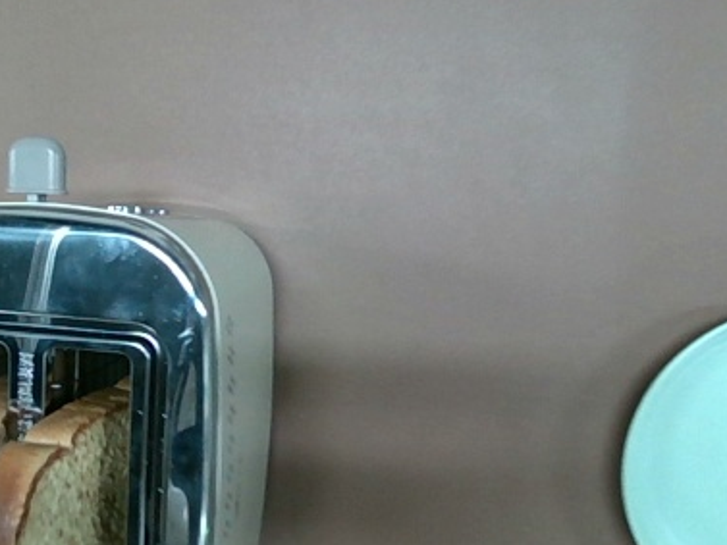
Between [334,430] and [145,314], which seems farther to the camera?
[334,430]

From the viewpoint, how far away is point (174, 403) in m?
0.291

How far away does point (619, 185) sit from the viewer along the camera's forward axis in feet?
1.513

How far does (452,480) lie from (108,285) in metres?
0.276

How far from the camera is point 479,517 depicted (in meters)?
0.476

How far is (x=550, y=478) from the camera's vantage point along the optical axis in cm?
47.4

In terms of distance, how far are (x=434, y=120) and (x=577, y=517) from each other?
260 mm

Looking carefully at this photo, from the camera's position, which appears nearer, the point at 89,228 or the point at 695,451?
the point at 89,228

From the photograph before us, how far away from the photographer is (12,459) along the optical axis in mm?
259

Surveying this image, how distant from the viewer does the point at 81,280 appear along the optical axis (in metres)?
0.284

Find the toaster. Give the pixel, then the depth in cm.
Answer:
(215,405), 29.8 cm

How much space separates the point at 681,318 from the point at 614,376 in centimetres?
5.2

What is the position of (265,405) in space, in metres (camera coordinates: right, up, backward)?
(-0.059, -0.079, -0.436)

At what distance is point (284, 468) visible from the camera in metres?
0.477

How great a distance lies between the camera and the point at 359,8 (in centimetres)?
45.6

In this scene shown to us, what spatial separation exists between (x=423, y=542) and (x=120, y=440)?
0.238 meters

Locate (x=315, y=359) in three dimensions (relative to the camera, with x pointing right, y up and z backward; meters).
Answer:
(-0.031, -0.055, -0.471)

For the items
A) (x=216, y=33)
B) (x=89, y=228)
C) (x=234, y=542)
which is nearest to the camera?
(x=89, y=228)
